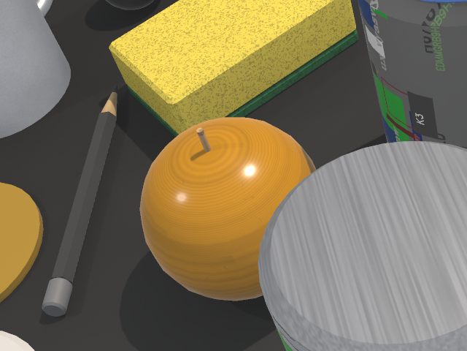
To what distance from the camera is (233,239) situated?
0.300 metres

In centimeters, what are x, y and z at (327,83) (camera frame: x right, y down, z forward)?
(4.7, -4.6, 42.1)

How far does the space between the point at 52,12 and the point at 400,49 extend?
0.314 metres

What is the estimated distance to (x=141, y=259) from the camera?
0.375 m

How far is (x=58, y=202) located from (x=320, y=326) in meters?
0.258

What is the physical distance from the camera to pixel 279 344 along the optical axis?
0.326 metres

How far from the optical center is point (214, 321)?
34.2cm

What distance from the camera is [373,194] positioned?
7.94 inches

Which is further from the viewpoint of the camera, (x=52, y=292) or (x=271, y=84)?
(x=271, y=84)

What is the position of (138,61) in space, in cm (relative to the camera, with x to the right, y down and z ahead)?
(-4.7, -5.6, 41.9)

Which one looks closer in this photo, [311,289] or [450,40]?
[311,289]

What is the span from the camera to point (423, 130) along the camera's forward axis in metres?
0.307

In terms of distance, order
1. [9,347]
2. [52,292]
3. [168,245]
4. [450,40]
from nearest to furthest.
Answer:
[9,347]
[450,40]
[168,245]
[52,292]

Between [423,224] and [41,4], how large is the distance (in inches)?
14.23

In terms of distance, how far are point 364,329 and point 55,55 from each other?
0.333 meters

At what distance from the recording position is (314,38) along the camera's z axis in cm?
41.9

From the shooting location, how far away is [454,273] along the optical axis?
181mm

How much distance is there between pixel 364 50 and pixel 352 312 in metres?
0.269

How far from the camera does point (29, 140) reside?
45.6 centimetres

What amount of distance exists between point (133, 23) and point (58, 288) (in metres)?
0.200

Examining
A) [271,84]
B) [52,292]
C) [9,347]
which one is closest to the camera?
[9,347]

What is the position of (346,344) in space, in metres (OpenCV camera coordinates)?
(0.024, 0.035, 0.177)

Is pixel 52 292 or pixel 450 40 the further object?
pixel 52 292
